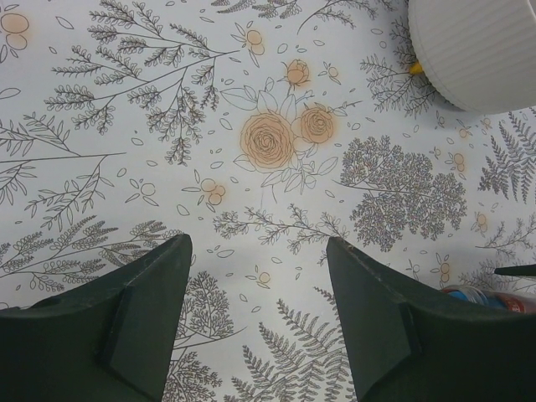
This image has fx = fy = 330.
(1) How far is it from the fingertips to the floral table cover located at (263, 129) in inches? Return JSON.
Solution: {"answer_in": 4.0}
